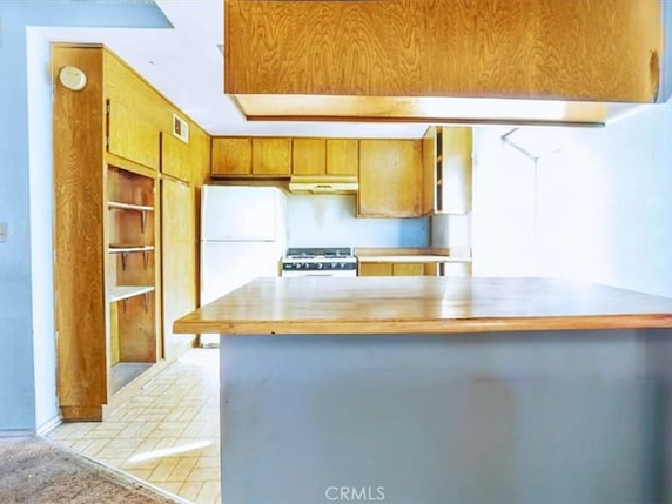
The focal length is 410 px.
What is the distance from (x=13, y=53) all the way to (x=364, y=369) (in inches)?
96.9

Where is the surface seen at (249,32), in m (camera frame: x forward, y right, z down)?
(1.28, -0.27, -0.68)

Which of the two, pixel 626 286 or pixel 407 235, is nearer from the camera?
pixel 626 286

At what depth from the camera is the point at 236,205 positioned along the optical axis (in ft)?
12.5

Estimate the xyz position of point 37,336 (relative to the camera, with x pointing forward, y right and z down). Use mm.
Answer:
(2278, -1627, 460)

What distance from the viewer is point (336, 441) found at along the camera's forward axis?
135 cm

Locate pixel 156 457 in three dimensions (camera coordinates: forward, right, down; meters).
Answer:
(2.04, -0.88, 1.01)

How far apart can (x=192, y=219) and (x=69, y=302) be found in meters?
1.65

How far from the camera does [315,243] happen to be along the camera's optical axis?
4.64m

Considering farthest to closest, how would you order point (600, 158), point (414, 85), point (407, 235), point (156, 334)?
point (407, 235) → point (156, 334) → point (600, 158) → point (414, 85)

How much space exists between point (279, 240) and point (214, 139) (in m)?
1.36

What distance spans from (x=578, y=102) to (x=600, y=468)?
1223 mm

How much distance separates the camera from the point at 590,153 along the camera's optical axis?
1711mm

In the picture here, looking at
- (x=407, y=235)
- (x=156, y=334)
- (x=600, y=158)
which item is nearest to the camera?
(x=600, y=158)

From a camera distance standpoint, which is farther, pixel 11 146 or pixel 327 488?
pixel 11 146

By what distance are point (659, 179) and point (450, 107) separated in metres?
0.72

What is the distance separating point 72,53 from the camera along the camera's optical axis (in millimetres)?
2371

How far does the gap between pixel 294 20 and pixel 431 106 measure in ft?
1.73

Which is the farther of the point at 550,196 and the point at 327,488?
the point at 550,196

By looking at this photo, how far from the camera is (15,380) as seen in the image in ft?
7.38

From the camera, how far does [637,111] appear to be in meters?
1.41

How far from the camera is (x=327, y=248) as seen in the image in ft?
15.1

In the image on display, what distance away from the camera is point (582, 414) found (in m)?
1.36
